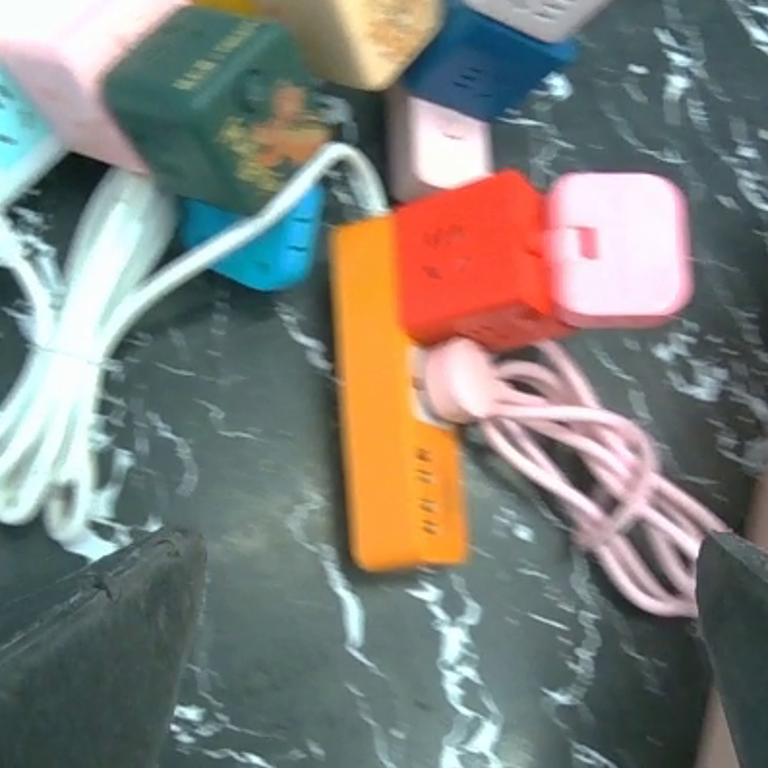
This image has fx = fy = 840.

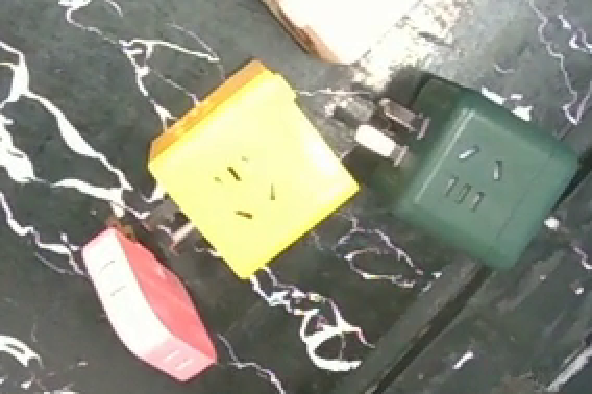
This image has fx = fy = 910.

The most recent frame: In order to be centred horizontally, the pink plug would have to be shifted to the right.
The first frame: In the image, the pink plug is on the right.
